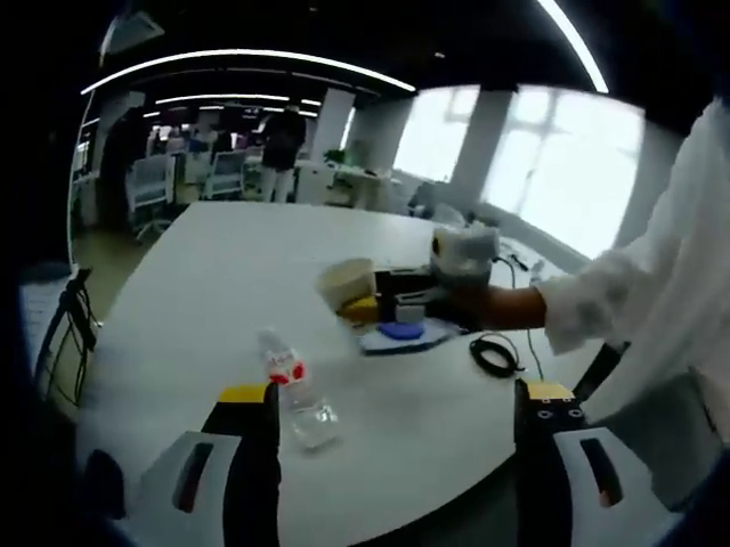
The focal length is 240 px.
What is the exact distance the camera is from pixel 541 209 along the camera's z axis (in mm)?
2162

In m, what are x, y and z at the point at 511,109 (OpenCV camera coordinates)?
(1.557, -2.178, 2.207)

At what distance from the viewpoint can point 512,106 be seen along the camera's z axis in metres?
2.18

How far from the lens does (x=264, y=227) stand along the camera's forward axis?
72.9cm

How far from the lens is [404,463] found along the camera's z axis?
0.23 m

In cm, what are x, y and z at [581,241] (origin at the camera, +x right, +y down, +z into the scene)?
(191.3, -40.4, 183.0)

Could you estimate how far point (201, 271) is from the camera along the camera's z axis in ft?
1.41

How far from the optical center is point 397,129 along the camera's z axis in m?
4.19

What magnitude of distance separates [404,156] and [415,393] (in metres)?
4.46

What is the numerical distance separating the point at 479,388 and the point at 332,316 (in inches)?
11.89

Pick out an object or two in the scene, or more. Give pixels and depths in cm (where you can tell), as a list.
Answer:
- red label [298, 372]: 25.6 cm
- black coiled cable [496, 353]
- blue disc [399, 334]: 43.9 cm
- white table [217, 285]: 41.3 cm

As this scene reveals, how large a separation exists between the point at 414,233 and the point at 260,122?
2.88 metres

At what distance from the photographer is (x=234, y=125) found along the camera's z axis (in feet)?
7.15

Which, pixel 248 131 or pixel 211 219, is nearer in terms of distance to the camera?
pixel 211 219

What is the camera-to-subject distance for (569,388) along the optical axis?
41.5cm

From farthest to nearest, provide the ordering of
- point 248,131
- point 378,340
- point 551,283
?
point 248,131
point 378,340
point 551,283

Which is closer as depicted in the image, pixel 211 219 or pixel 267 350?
pixel 267 350

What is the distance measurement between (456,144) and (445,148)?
22.2cm
